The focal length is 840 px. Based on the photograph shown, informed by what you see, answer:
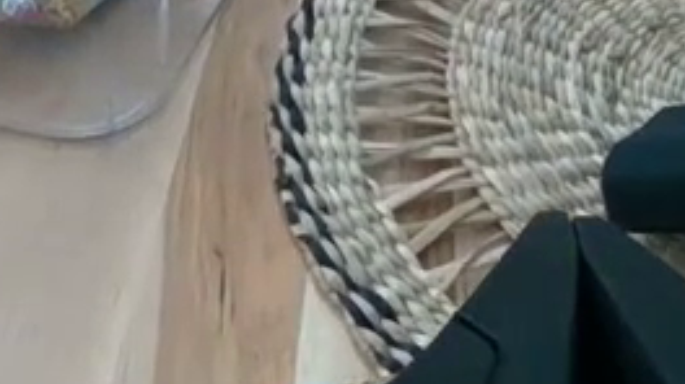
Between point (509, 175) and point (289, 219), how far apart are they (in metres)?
0.07

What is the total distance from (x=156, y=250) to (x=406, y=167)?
0.265ft

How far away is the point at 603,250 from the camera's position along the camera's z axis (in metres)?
0.09

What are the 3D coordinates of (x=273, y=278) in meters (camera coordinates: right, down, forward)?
(-0.018, 0.024, 0.253)

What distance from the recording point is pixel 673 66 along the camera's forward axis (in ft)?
1.09

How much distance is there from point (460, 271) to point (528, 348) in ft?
0.62

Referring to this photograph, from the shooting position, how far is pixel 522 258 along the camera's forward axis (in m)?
0.09

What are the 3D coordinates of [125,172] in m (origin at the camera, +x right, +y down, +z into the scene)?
(-0.064, -0.007, 0.272)

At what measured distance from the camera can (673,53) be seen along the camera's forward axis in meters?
0.34

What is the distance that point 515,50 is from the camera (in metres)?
0.32

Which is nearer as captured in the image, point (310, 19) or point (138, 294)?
point (138, 294)

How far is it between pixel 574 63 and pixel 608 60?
1.6cm

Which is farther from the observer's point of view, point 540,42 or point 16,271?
point 540,42

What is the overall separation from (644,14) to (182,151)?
207 millimetres

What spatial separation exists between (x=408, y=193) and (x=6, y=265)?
114 mm

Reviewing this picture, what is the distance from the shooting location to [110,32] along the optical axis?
1.018ft

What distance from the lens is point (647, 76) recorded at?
1.070 feet

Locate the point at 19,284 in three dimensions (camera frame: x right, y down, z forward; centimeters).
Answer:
(-8.3, 2.3, 24.5)

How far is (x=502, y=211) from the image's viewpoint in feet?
0.89

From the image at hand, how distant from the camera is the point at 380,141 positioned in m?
0.29
